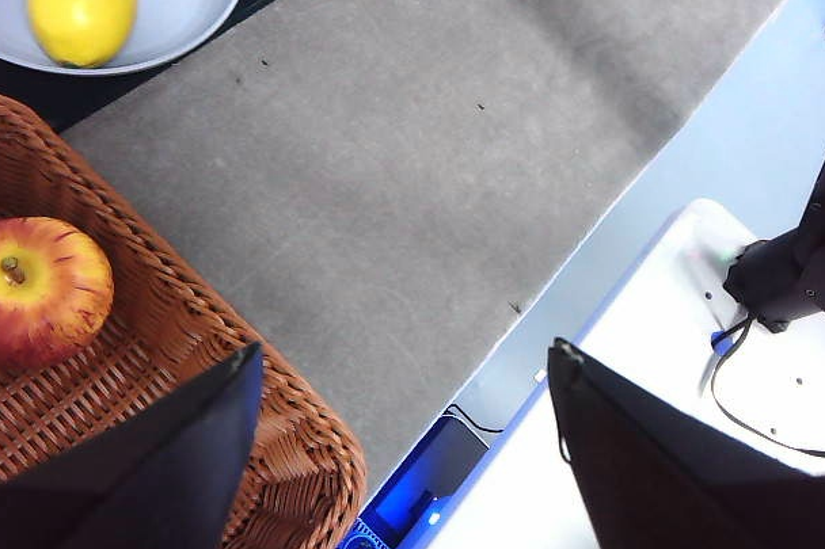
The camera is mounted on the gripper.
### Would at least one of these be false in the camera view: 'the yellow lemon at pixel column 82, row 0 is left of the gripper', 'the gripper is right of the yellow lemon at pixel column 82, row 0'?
No.

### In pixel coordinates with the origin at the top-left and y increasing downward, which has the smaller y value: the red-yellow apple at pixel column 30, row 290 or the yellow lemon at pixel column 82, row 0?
The yellow lemon.

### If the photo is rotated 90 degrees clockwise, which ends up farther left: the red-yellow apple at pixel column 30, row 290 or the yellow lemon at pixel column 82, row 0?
The red-yellow apple.

